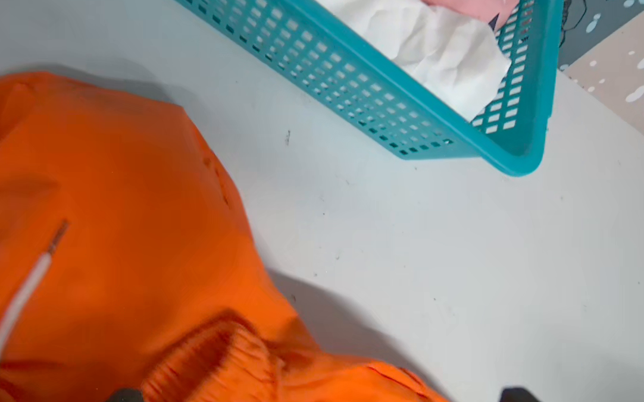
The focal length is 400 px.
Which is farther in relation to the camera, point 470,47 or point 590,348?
point 590,348

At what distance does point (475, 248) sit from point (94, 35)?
334 mm

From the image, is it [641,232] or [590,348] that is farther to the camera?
[641,232]

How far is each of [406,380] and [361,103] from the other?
0.570 feet

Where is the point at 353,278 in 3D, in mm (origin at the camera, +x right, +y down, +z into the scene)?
(23, 52, 298)

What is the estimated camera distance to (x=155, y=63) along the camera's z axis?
26.3cm

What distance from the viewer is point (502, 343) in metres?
0.353

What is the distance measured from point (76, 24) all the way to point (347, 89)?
175 mm

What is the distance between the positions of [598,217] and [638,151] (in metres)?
0.164

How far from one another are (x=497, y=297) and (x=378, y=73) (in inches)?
9.57

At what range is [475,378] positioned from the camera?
1.085ft

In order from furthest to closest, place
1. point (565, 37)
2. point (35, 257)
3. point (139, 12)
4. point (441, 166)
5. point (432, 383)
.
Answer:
1. point (565, 37)
2. point (441, 166)
3. point (432, 383)
4. point (139, 12)
5. point (35, 257)

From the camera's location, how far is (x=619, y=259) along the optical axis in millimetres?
467

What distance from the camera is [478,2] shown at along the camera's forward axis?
32.1 centimetres

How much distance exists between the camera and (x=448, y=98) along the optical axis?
274 millimetres

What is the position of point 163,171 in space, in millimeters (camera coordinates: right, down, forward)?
(-84, -15, 215)

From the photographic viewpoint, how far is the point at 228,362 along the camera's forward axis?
0.206 m

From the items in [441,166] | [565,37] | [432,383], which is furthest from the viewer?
[565,37]

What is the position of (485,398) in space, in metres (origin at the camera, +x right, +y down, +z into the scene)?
(0.133, 0.149, 0.331)

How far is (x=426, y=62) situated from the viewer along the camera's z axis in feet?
0.890

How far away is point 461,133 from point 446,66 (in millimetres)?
65

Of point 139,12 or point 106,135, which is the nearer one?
point 106,135

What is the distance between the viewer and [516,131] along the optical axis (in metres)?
0.274
